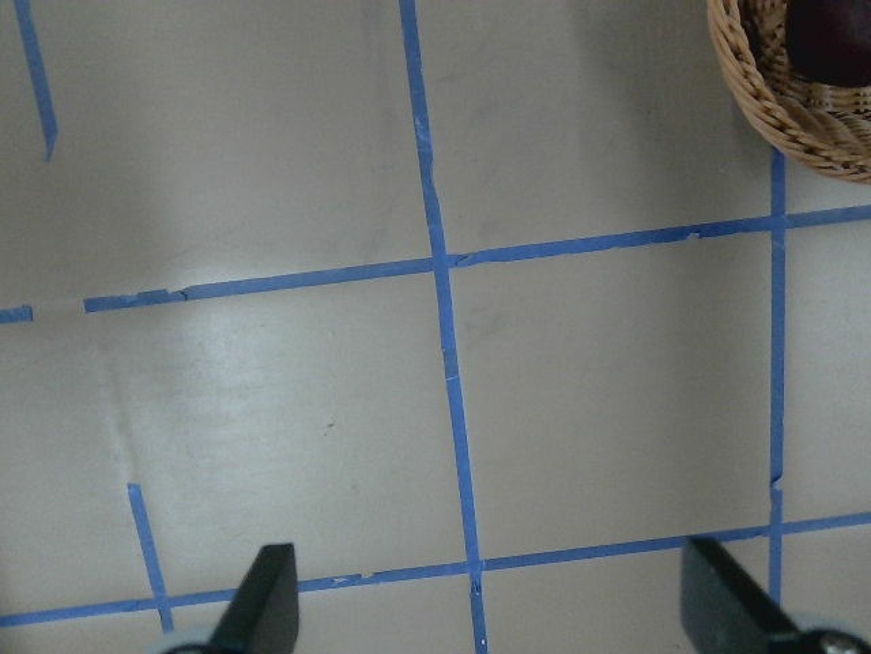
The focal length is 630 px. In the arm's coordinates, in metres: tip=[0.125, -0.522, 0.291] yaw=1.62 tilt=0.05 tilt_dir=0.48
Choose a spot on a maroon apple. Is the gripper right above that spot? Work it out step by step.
Maroon apple: pixel (826, 30)
Spot straight below the gripper: (447, 344)
Gap right in the image ≈ 0.215 m
Gap up in the image ≈ 0.187 m
Image right, in the arm's axes = (cos(yaw), sin(yaw)) = (cos(1.62), sin(1.62)) = (-0.049, 0.999)
Image up, in the arm's axes = (-sin(yaw), cos(yaw)) = (-0.999, -0.049)
Move = gap right * image right + gap up * image up = 0.215 * (-0.049, 0.999) + 0.187 * (-0.999, -0.049) = (-0.197, 0.206) m
Goal = tip + move = (0.125, -0.522) + (-0.197, 0.206) = (-0.072, -0.316) m
Distance to move = sqrt((-0.197)^2 + 0.206^2) = 0.285 m
Lined up (within 0.02 m)? 0.285 >= 0.02, so no
